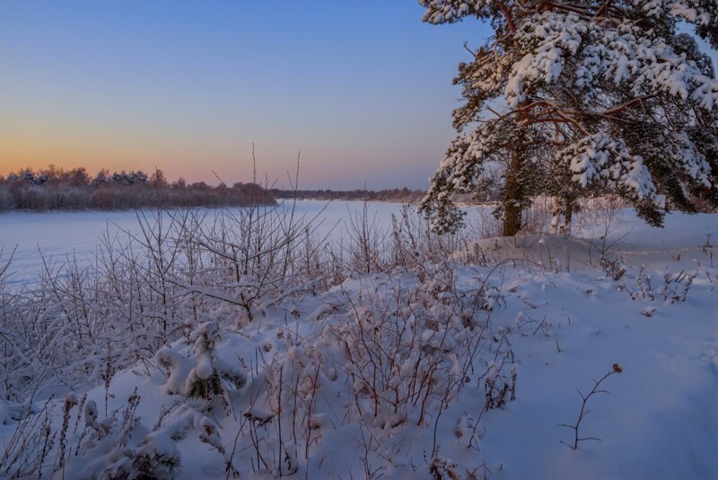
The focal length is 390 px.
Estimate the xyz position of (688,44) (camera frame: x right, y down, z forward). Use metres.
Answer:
(6.34, -3.75, 7.47)

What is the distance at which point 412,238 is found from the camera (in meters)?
4.63

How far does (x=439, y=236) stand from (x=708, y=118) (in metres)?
5.17

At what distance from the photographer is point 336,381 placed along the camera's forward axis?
93.0 inches

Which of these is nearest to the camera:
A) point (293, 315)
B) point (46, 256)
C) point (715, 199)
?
point (293, 315)

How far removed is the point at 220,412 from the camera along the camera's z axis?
2.11 metres

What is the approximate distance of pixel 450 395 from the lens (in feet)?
7.18

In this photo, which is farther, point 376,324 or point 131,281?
point 131,281

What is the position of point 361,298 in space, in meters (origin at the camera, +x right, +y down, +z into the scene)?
(0.02, 0.53, 3.49)

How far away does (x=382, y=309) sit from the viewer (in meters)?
3.21

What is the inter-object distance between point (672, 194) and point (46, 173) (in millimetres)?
65305

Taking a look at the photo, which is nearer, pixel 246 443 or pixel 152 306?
pixel 246 443

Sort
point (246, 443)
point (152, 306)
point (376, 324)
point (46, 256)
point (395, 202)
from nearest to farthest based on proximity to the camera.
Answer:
point (246, 443), point (376, 324), point (152, 306), point (46, 256), point (395, 202)

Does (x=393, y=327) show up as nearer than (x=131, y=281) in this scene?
Yes

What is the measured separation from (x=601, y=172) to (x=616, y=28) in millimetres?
3266

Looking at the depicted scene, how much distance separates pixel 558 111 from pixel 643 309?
17.9ft

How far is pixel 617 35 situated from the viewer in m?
5.98

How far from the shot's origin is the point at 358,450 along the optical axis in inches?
73.6

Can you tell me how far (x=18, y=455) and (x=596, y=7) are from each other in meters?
10.7

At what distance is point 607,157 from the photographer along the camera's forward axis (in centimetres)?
605

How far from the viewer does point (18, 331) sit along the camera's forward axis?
545 centimetres

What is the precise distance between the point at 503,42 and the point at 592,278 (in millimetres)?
6004

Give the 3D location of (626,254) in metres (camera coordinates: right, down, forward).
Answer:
(5.23, 0.29, 7.59)
